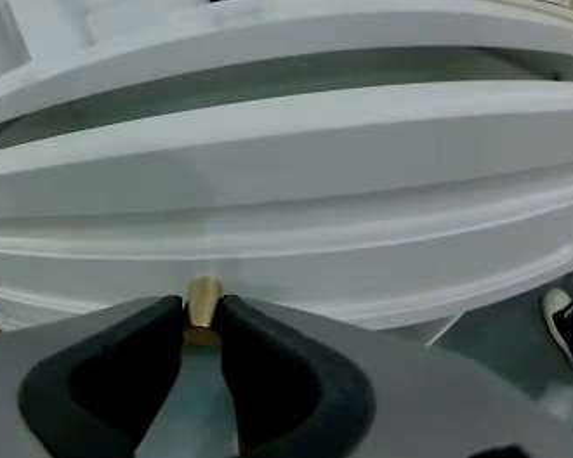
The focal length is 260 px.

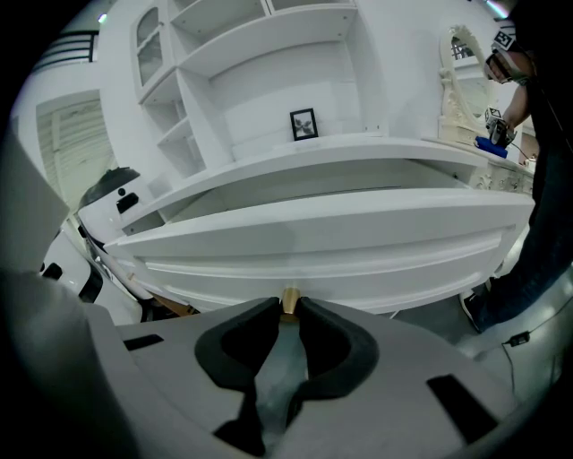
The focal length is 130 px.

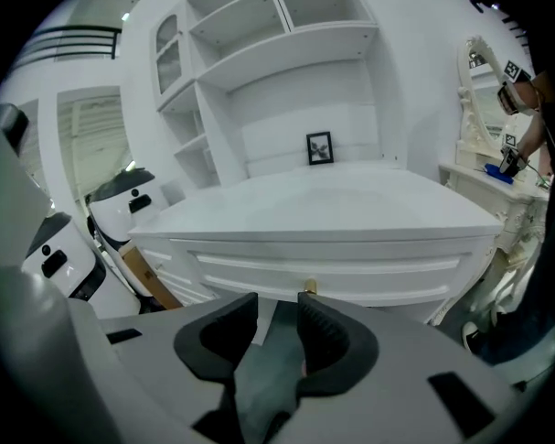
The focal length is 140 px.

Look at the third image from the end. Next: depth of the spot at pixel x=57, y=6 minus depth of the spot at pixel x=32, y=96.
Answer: 231 millimetres
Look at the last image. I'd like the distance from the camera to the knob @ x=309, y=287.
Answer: 186 millimetres
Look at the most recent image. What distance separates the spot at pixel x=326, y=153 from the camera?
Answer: 607 millimetres
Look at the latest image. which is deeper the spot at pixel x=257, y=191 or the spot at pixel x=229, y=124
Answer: The spot at pixel x=229, y=124
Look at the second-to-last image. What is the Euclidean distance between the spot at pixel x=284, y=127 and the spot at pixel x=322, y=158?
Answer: 648 millimetres
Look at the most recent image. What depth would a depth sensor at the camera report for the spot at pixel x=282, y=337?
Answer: 677 millimetres
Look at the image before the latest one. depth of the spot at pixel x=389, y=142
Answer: 111 millimetres
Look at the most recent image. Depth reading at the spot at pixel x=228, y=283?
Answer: 270 millimetres
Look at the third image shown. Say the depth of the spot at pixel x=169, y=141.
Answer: 578 millimetres
